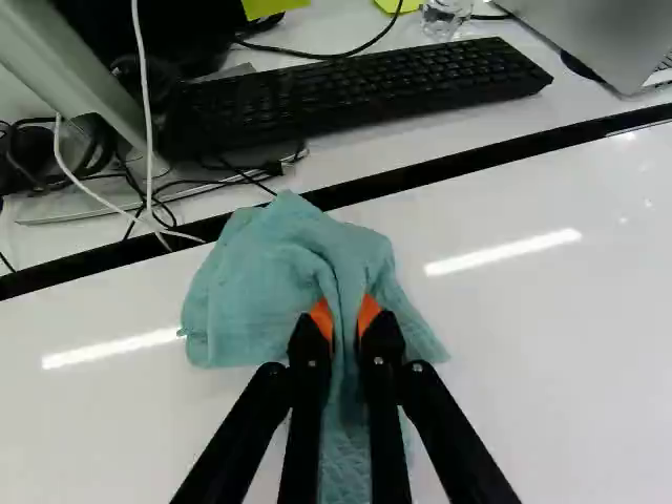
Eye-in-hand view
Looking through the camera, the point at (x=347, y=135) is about 0.29 meters away.
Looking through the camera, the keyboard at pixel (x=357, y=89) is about 0.28 meters away.
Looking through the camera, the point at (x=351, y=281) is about 0.16 meters away.
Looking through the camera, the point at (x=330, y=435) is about 0.14 meters away.
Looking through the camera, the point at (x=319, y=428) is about 0.10 meters away.
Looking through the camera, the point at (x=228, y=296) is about 0.18 meters away.
